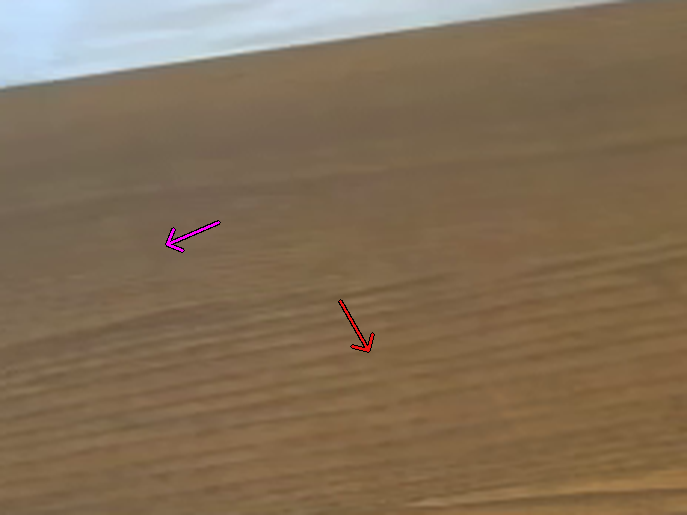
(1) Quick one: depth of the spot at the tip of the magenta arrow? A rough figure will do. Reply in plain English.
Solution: The spot at the tip of the magenta arrow sits about 18 in away.
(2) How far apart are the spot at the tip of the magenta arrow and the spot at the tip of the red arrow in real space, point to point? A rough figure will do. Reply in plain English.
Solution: ~5 in
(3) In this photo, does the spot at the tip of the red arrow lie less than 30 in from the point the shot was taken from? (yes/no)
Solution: yes
